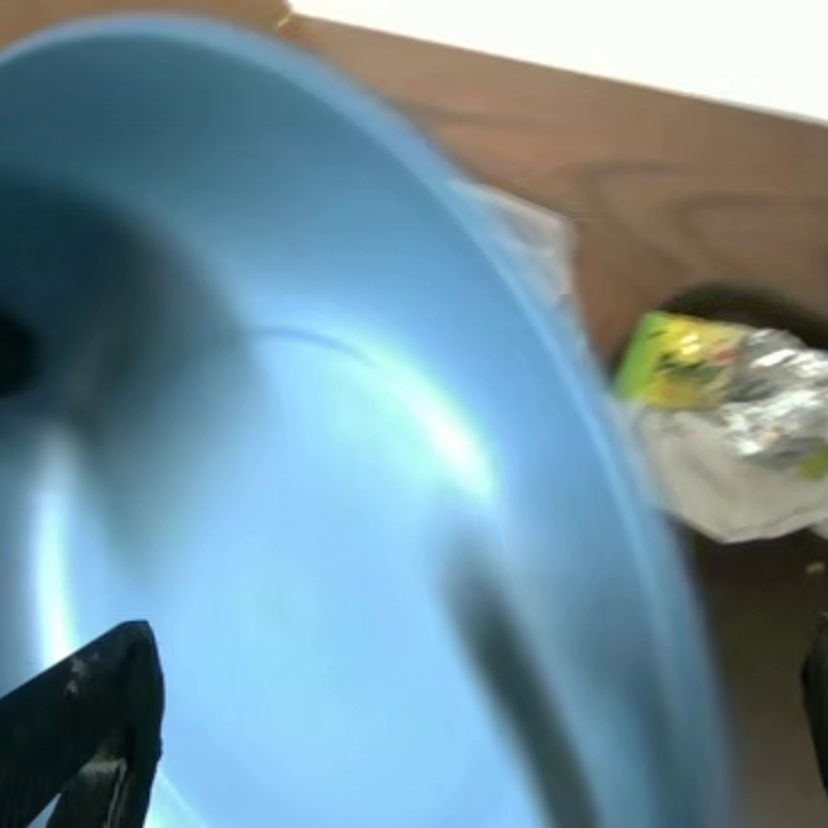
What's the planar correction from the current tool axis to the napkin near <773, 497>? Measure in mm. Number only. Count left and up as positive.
[-135, -117]
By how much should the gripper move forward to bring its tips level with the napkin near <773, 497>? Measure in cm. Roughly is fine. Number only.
24
